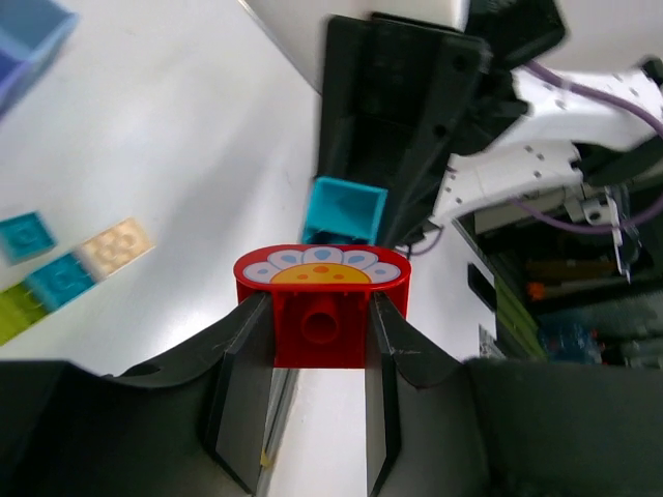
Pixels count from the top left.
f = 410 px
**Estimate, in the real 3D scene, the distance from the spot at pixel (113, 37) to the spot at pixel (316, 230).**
~0.420 m

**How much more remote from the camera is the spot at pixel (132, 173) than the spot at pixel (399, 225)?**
~0.202 m

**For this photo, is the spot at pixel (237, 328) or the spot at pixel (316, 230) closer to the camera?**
the spot at pixel (237, 328)

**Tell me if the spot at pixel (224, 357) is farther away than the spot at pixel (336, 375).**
no

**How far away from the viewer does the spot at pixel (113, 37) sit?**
~0.453 m

